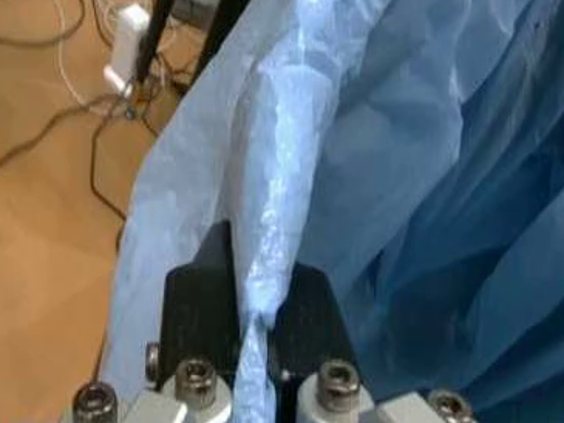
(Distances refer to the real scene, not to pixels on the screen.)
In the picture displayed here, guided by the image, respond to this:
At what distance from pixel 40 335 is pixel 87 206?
27.1 centimetres

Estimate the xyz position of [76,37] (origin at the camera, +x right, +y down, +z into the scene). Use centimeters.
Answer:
(-57.2, -36.6, 134.5)

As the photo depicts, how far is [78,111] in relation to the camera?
1.20 meters

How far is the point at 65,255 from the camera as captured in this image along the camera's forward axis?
3.172ft

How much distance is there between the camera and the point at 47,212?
1.00m

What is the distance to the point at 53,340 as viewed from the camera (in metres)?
0.86

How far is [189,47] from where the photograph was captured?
155.6cm

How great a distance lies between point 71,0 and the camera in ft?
4.68

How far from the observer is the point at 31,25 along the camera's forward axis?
1293mm

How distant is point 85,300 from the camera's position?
937 millimetres

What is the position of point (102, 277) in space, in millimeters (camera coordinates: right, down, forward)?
(-365, 100, 977)

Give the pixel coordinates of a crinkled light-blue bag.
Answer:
(448, 113)
